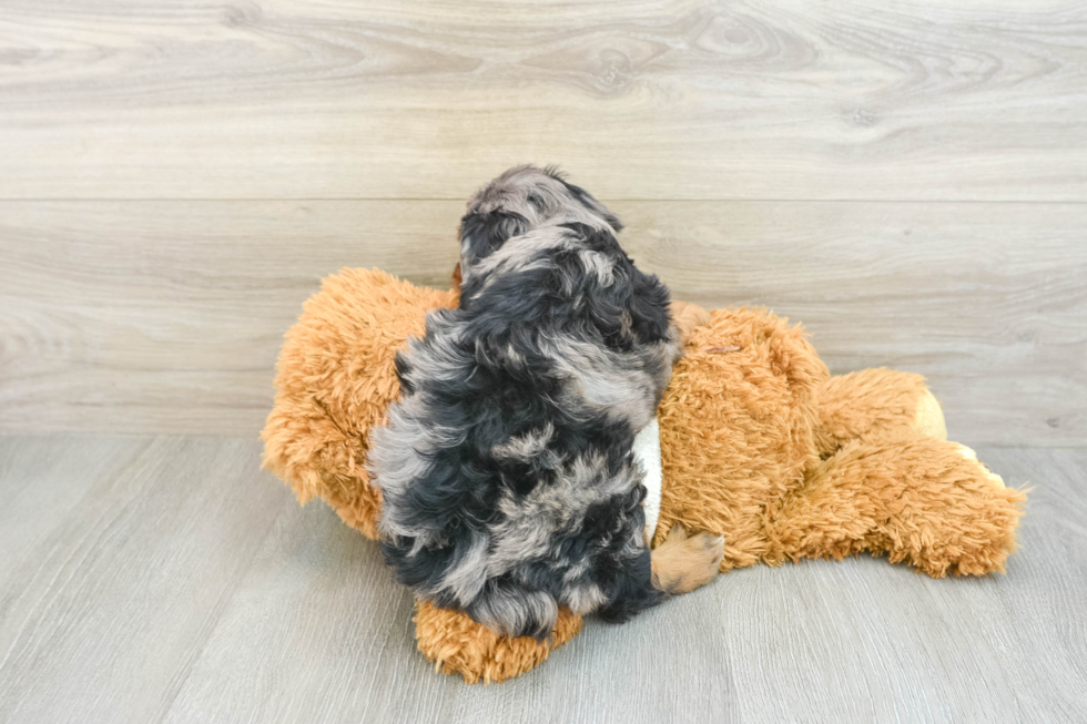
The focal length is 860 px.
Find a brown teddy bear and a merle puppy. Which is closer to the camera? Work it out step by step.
Brown teddy bear: pixel (711, 452), depth ≈ 56.5 cm
Merle puppy: pixel (532, 422), depth ≈ 48.1 cm
Depths: 48.1 < 56.5
Answer: merle puppy
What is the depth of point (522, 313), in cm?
48.2
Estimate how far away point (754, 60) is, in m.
0.630
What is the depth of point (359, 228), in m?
0.687
